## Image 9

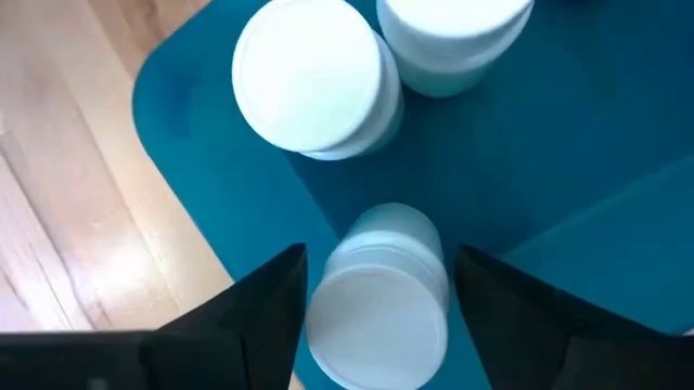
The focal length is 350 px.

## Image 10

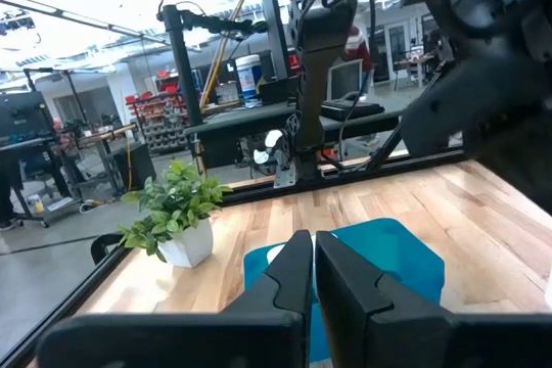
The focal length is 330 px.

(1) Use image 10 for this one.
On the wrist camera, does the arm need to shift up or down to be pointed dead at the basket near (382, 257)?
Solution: down
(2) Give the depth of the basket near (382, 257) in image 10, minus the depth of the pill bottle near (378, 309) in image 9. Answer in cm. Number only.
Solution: 29.1
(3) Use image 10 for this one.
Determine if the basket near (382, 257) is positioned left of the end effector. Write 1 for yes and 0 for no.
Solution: 0
